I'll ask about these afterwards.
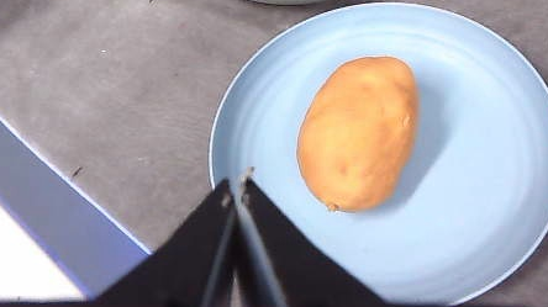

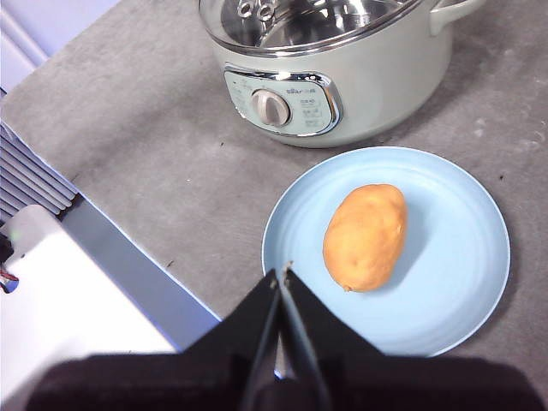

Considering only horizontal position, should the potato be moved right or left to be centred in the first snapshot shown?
left
